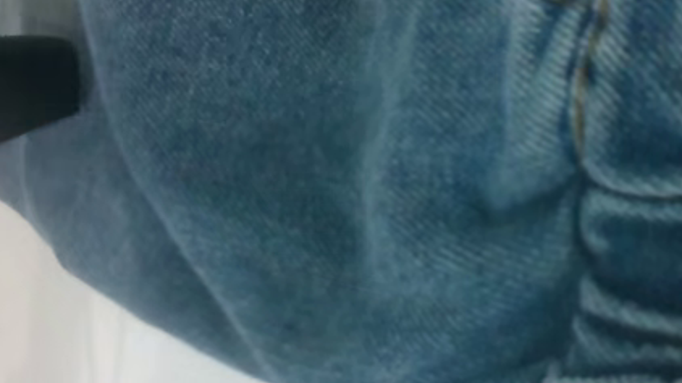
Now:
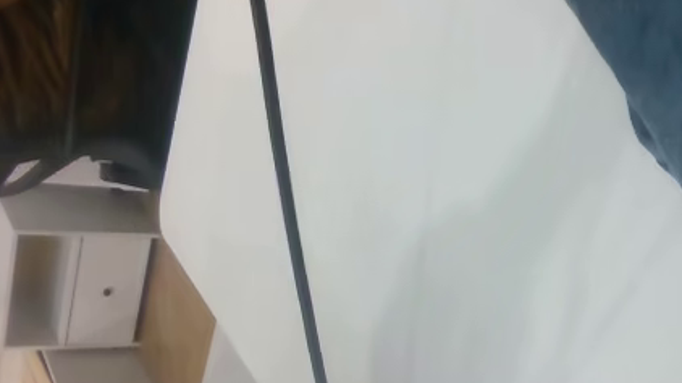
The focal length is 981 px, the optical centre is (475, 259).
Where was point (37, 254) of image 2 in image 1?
out of view
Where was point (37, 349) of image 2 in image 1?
out of view
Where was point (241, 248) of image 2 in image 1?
out of view
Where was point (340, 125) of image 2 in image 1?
out of view
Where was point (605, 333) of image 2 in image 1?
out of view
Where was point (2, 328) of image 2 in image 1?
out of view
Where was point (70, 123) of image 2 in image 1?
out of view
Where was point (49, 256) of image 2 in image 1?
out of view
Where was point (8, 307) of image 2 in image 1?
out of view
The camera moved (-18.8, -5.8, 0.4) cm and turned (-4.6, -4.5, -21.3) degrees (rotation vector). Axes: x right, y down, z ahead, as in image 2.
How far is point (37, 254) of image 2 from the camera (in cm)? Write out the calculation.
In image 1: out of view, so can't triangulate
Depth ≈ 349.6 cm
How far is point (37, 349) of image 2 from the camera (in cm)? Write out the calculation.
In image 1: out of view, so can't triangulate
Depth ≈ 360.2 cm
